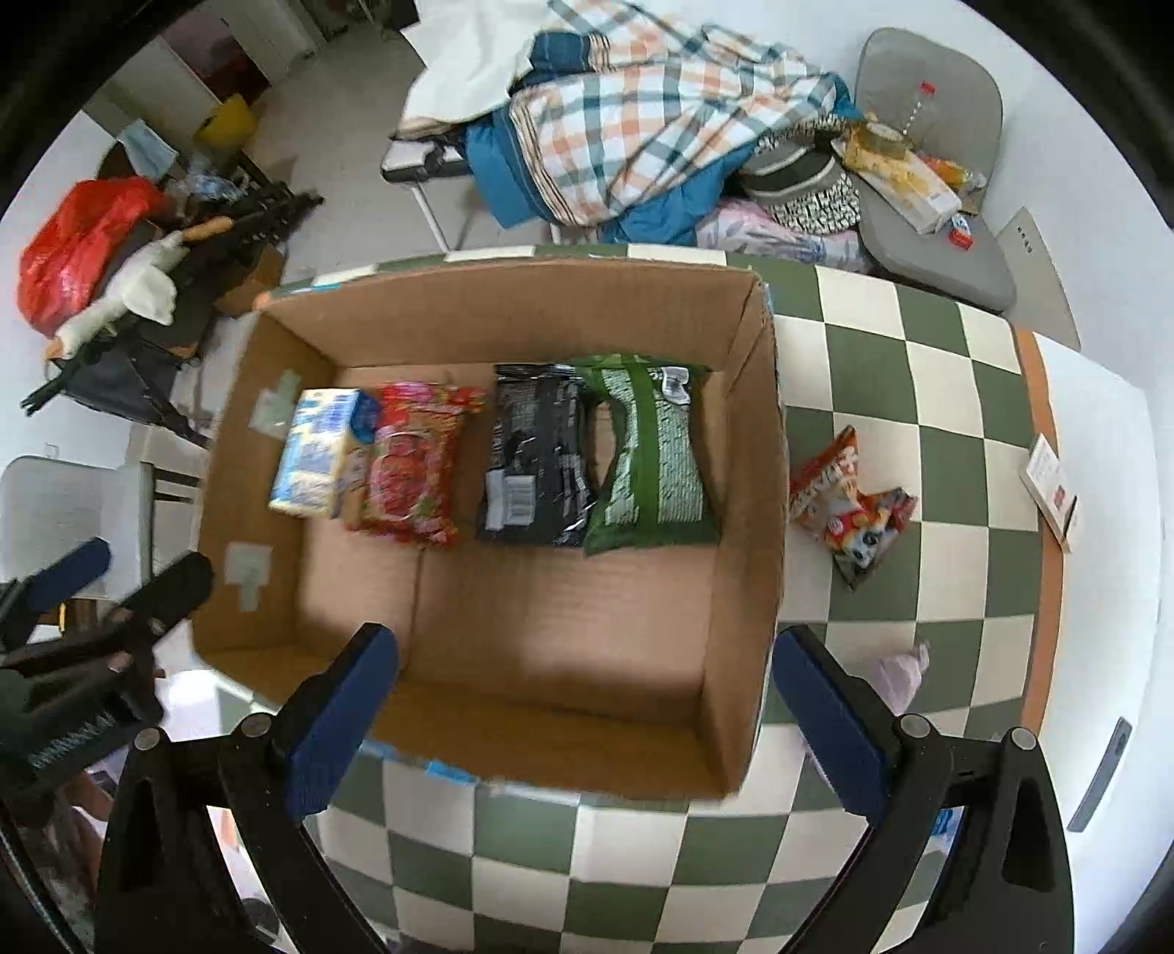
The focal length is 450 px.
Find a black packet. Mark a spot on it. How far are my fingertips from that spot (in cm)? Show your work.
Where the fingertips would meet: pixel (587, 623), depth: about 12.9 cm
Black packet: pixel (540, 498), depth: about 27.6 cm
Forward = object depth - fingertip depth = 27.6 - 12.9 = 14.7 cm
Right of the fingertips: about -2.7 cm
Down from the fingertips: about -3.7 cm
Total distance = sqrt(forward^2 + right^2 + down^2) = sqrt(14.7^2 + (-2.7)^2 + (-3.7)^2) = 15.4 cm
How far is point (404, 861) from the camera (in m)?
0.269
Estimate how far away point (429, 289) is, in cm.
23.0
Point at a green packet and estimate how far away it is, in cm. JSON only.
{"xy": [654, 501], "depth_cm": 24.7}
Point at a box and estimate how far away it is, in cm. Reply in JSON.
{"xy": [323, 465], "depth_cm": 26.3}
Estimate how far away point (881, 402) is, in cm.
27.8
